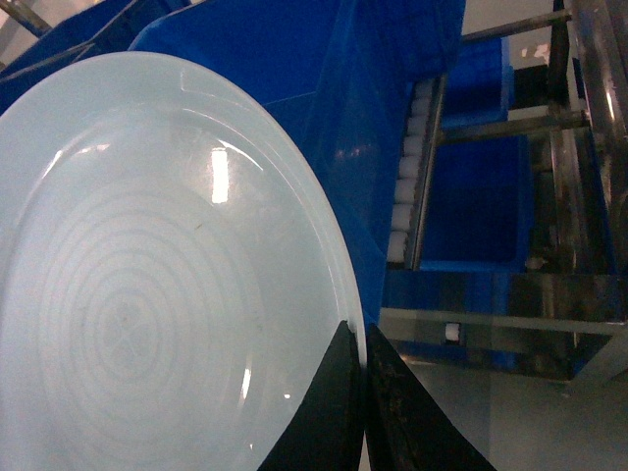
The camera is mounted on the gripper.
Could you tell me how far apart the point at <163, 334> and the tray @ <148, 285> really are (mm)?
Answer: Roughly 17 mm in a straight line.
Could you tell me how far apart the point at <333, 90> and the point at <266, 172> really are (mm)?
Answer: Roughly 217 mm in a straight line.
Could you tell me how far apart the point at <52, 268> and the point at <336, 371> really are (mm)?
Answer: Roughly 131 mm in a straight line.
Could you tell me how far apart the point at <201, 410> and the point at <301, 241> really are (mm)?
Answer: Roughly 61 mm in a straight line.
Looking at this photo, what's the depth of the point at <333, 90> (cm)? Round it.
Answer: The depth is 30 cm.
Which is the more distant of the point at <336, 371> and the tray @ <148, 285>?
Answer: The tray @ <148, 285> is the farther one.
